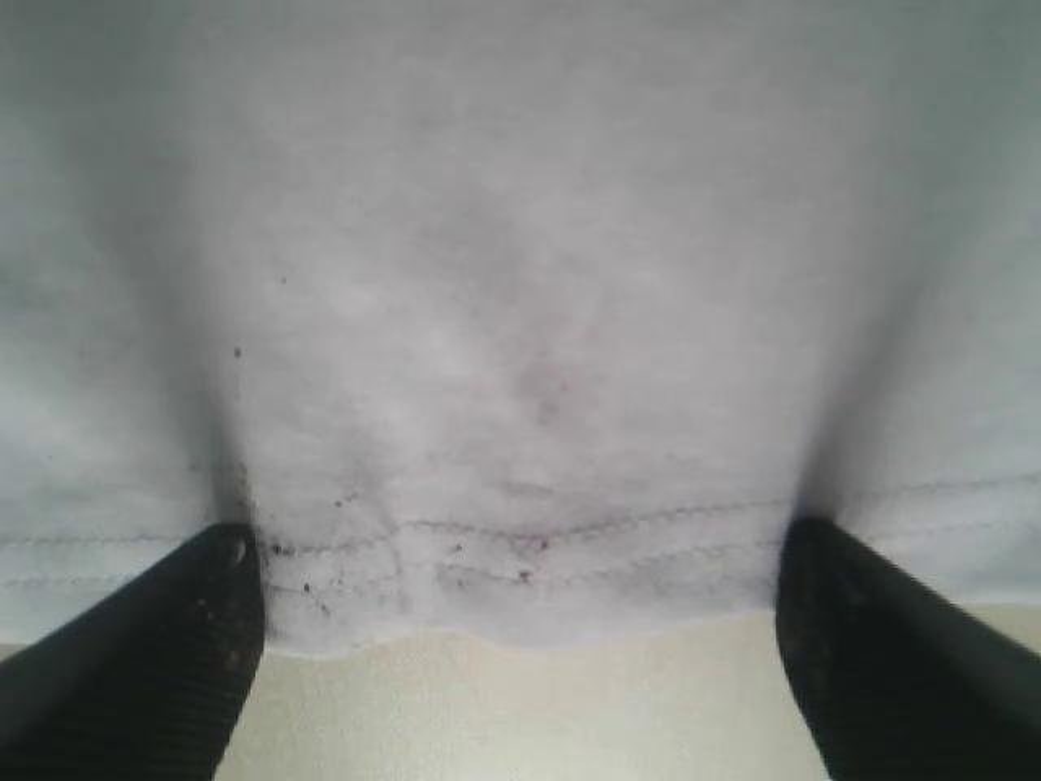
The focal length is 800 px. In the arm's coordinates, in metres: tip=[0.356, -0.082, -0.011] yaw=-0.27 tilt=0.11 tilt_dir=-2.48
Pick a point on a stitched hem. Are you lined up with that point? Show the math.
Stitched hem: at (521, 555)
Going straight down, the gripper lands at: (516, 557)
Gap right in the image ≈ 0.000 m
Gap up in the image ≈ 0.000 m
Image right, in the arm's axes = (cos(yaw), sin(yaw)) = (cos(-0.27), sin(-0.27)) = (0.964, -0.267)
Image up, in the arm's axes = (-sin(yaw), cos(yaw)) = (0.267, 0.964)
Move = gap right · image right + gap up · image up = 0.000 · (0.964, -0.267) + 0.000 · (0.267, 0.964) = (0.000, 0.000) m
New position = tip + move = (0.356, -0.082) + (0.000, 0.000) = (0.356, -0.082) m
Length of the move = √(0.000² + 0.000²) = 0.000 m
Lined up (within 0.02 m)? 0.000 < 0.02, so yes
